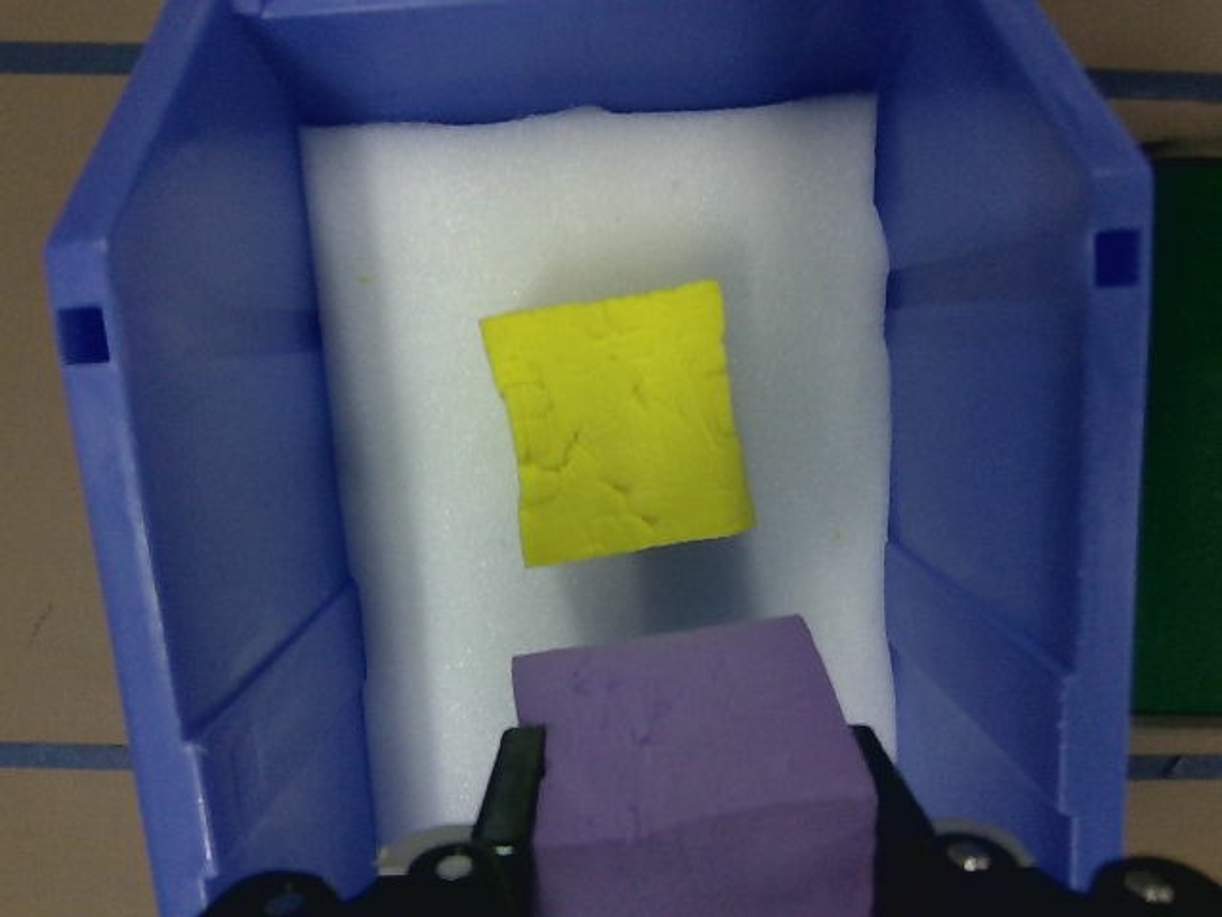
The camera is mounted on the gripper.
Prompt: What's the actual width across the yellow block? Measure in centimetres.
Response: 5.3 cm

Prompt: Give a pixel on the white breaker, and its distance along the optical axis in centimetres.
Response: Not found

